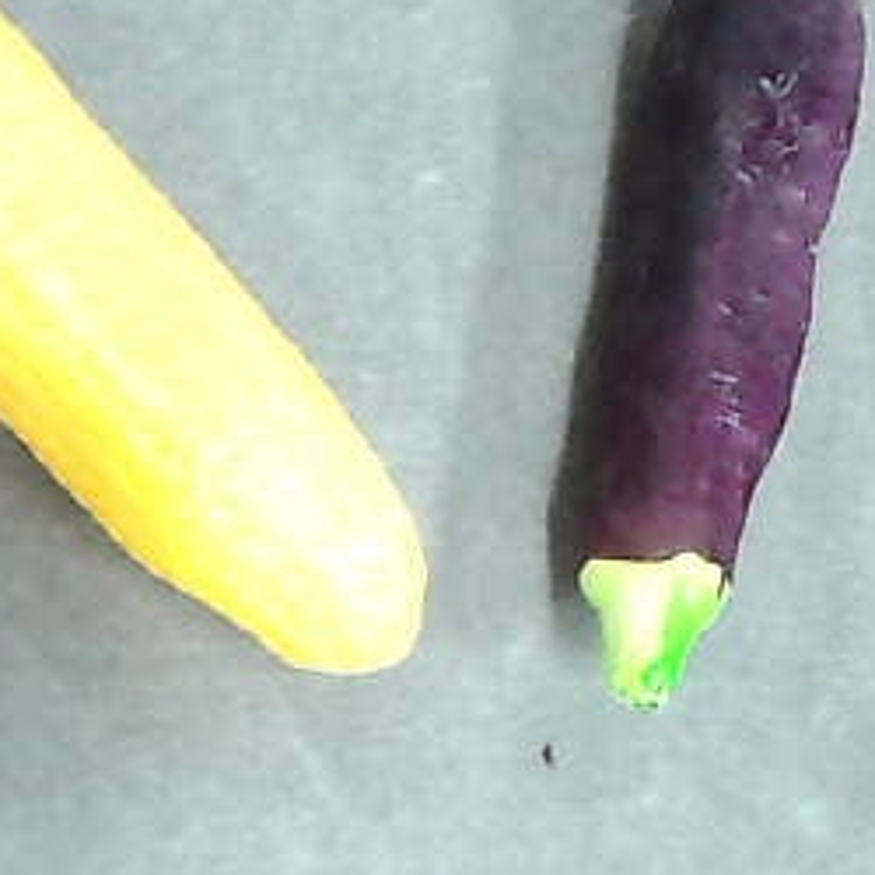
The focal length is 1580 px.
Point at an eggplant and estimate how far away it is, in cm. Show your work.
Location: (743, 113)
Endpoints: (611, 284), (806, 329)
Span in the image = √((806 − 611)² + (329 − 284)²) = 200 px
True span ≈ 3.9 cm
Distance = focal length × true span / span in the image = 1580 × 3.9 / 200 = 30.8 cm
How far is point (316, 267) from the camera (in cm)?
29.6
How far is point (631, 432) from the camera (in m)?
0.295
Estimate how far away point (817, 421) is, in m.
0.349
